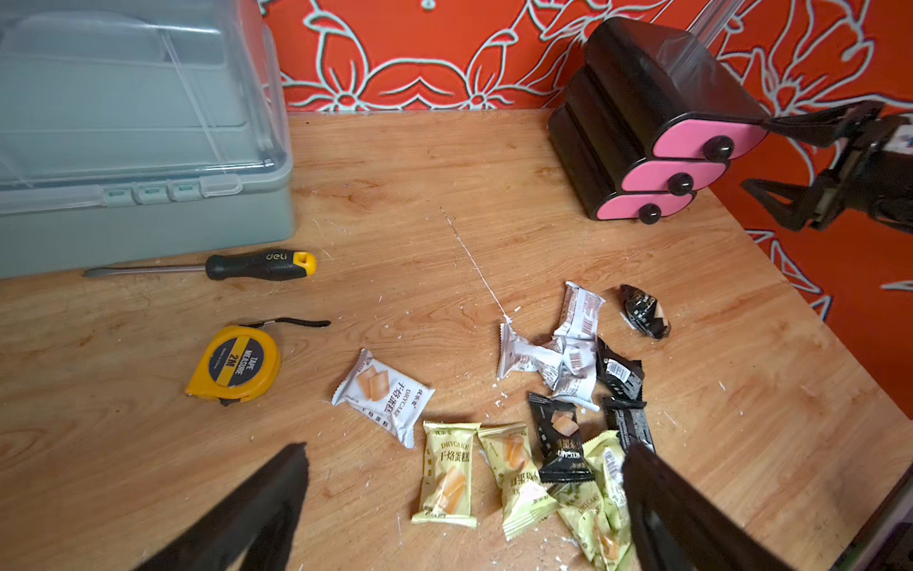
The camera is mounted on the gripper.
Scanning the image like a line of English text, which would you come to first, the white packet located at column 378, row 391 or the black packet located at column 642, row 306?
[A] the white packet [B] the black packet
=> A
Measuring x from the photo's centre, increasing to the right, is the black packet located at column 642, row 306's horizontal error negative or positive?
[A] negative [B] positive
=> B
